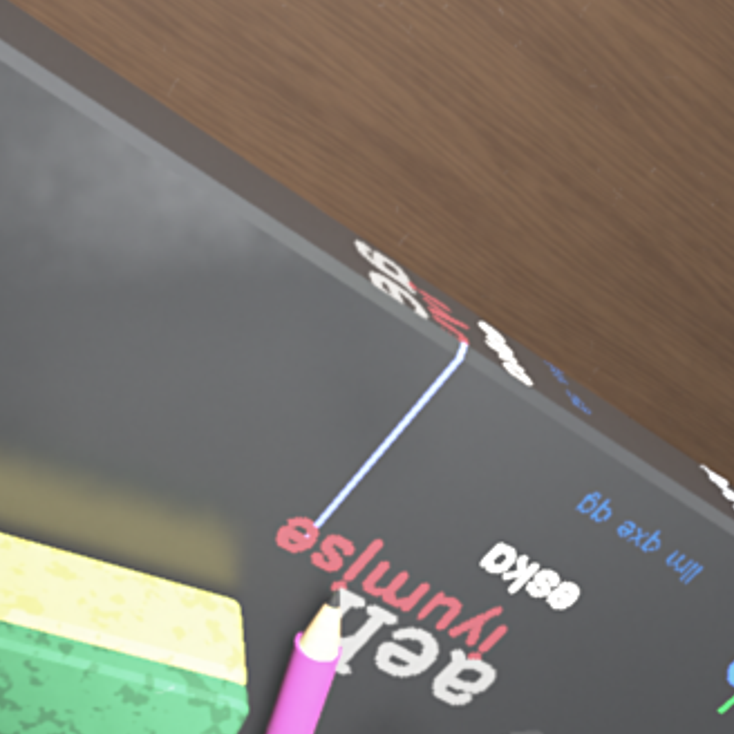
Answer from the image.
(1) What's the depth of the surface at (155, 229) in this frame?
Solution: I'd estimate 15.6 centimeters.
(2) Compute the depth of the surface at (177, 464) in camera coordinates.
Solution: Close to 17.6 centimeters.
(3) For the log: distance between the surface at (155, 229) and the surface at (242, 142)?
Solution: About 96.8 centimeters.
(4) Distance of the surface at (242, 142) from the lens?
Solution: Roughly 109.4 centimeters from the viewpoint.
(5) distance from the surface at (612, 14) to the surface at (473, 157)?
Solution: About 19.7 centimeters.
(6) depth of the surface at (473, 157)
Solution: Approximately 114.6 centimeters.
